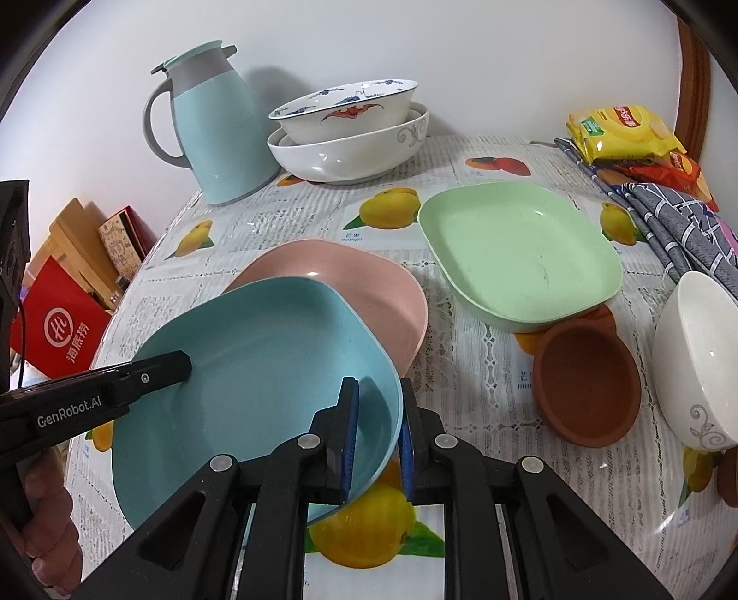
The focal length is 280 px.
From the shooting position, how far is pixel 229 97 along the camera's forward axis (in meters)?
0.24

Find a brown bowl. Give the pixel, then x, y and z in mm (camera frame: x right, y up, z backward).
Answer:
(586,383), at (120, -39, -126)

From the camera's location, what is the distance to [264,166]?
340 mm

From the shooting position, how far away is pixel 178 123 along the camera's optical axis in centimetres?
23.9

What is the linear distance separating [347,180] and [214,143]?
191mm

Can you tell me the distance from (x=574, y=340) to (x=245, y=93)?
0.44m

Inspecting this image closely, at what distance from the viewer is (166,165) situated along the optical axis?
16.12 inches

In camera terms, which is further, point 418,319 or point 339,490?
point 418,319

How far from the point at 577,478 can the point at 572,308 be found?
113mm

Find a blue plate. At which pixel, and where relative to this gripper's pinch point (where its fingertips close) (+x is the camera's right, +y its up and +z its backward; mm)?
(258, 369), offset (-68, 5, -24)

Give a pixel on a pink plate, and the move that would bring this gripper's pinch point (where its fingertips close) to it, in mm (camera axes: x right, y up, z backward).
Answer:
[350,282], offset (-18, 59, -70)

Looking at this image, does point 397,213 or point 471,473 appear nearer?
point 471,473

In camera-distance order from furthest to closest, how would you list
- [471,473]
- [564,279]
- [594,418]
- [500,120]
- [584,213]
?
[500,120], [584,213], [564,279], [594,418], [471,473]

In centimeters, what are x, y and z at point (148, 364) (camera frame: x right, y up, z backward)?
(-12.2, -2.7, -11.6)

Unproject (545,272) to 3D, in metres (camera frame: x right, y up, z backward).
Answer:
(0.131, 0.033, -0.187)

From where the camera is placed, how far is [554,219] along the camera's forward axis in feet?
0.68

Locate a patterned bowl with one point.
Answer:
(350, 108)

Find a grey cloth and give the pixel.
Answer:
(674, 221)

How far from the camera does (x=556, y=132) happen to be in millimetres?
333

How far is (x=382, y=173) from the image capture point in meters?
0.29

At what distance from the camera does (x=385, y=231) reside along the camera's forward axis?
9.17 inches

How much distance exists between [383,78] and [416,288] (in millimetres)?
367

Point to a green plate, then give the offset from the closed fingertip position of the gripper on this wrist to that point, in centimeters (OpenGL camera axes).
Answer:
[521,258], offset (11.3, 8.0, -6.9)
